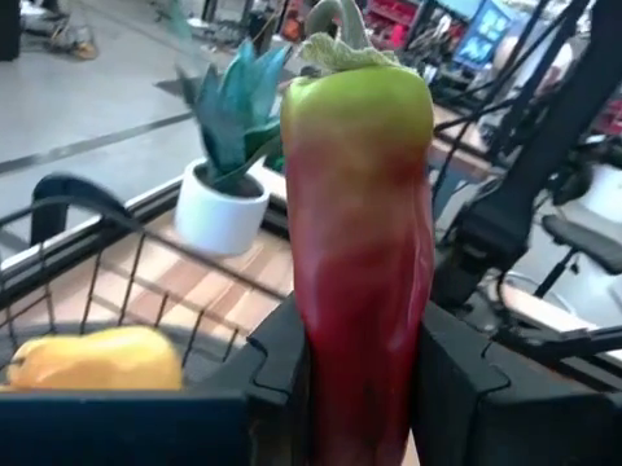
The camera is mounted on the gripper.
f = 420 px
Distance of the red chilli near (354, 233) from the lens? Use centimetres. 7.6 centimetres
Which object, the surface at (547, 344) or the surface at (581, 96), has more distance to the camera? the surface at (547, 344)
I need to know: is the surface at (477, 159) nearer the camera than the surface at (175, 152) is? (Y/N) Y
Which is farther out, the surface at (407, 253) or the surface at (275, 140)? the surface at (275, 140)
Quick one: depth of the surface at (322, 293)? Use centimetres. 7.9 centimetres
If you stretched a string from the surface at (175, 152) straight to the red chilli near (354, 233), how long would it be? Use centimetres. 260.4 centimetres
